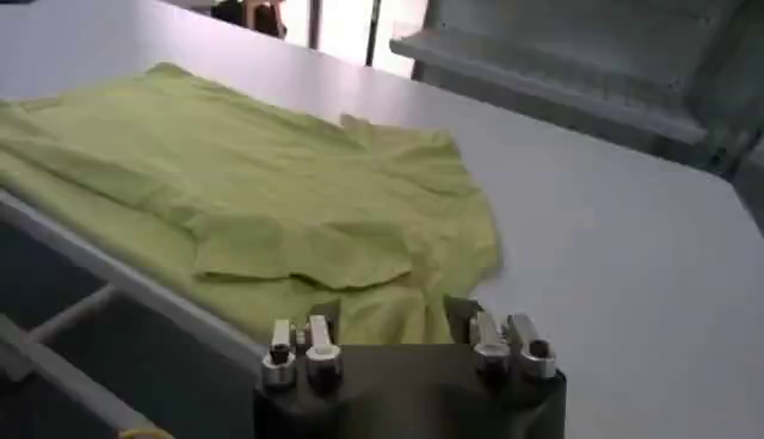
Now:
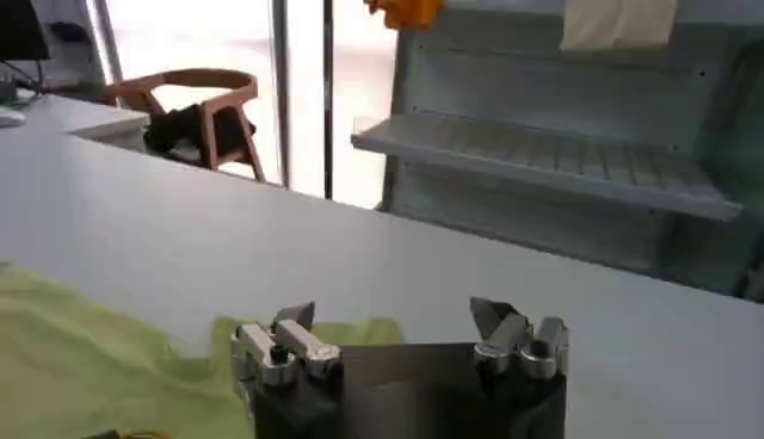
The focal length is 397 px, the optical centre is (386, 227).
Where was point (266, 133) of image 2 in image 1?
[294, 37]
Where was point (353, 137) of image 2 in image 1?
[392, 42]
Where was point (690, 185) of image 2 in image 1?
[671, 113]
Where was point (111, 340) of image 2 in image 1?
[276, 121]
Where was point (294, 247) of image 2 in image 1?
[372, 95]
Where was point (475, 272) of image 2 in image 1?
[497, 124]
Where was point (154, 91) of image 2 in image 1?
out of view
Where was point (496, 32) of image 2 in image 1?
out of view
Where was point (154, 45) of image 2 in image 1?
out of view
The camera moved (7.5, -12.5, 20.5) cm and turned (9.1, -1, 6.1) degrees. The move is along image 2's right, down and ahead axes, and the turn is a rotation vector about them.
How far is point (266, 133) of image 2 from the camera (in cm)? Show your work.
In image 1: (294, 37)
Lens distortion: small
Without the rotation = (294, 37) rotated by (-9.1, 1, -6.1) degrees = (291, 120)
Disparity in x = 291 - 266 = 25 px
Pixels from centre = 291 - 386 = -95 px
Depth = (focal length * move right - pixels from centre * move ahead) / disparity = (397 * 7.5 - (-95) * 20.5) / 25 = (2977.5 - (-1947.5)) / 25 = 4925 / 25 = 197.0 cm
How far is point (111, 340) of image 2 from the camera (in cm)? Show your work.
In image 1: (276, 121)
Lens distortion: small
Without the rotation = (276, 121) rotated by (-9.1, 1, -6.1) degrees = (279, 198)
Disparity in x = 279 - 111 = 168 px
Pixels from centre = 279 - 386 = -107 px
Depth = (focal length * move right - pixels from centre * move ahead) / disparity = (397 * 7.5 - (-107) * 20.5) / 168 = (2977.5 - (-2193.5)) / 168 = 5171 / 168 = 30.8 cm
